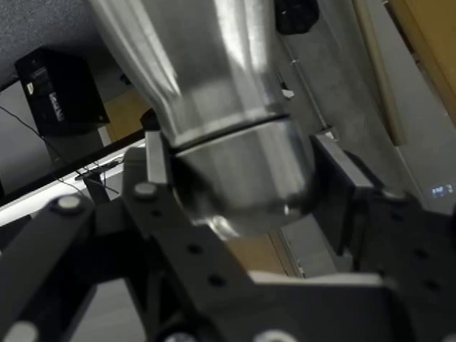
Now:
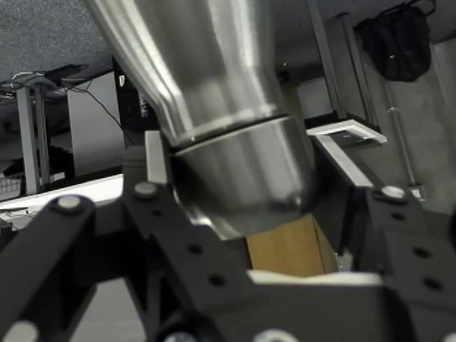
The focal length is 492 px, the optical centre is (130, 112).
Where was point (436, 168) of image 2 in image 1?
[341, 108]
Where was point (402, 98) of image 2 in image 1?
[300, 49]
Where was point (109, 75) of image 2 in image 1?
[16, 85]
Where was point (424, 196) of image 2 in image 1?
[336, 136]
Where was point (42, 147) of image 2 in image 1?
out of view
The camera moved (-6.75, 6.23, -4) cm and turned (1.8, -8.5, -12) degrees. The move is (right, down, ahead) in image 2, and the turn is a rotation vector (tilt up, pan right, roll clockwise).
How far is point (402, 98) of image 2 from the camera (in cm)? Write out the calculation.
Same point in image 1: (300, 49)
Lens distortion: small
Without the rotation = (300, 49) rotated by (-1.8, 8.5, 12) degrees = (394, 108)
Disparity in y = 108 - 98 = 10 px
Pixels from centre = 108 - 112 = -4 px
Depth = (focal length · move down - pixels from centre · move ahead) / disparity = (492 · 6.23 - (-4) · (-4)) / 10 = (3065.16 - 16) / 10 = 3049.16 / 10 = 304.9 cm
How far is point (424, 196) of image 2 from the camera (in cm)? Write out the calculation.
Same point in image 1: (336, 136)
Lens distortion: small
Without the rotation = (336, 136) rotated by (-1.8, 8.5, 12) degrees = (416, 208)
Disparity in y = 208 - 196 = 12 px
Pixels from centre = 208 - 112 = 96 px
Depth = (focal length · move down - pixels from centre · move ahead) / disparity = (492 · 6.23 - 96 · (-4)) / 12 = (3065.16 - (-384)) / 12 = 3449.16 / 12 = 287.4 cm
